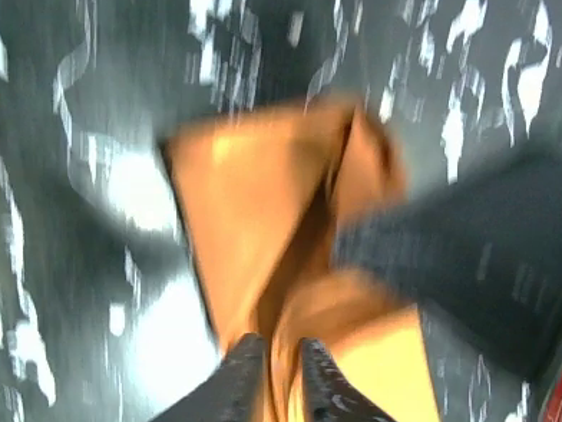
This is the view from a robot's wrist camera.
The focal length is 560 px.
Q1. gripper pushed 10 centimeters where it points... still short of the large orange-brown soft cloth napkin at (267, 181)? Answer in JSON.
A1. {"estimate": false}

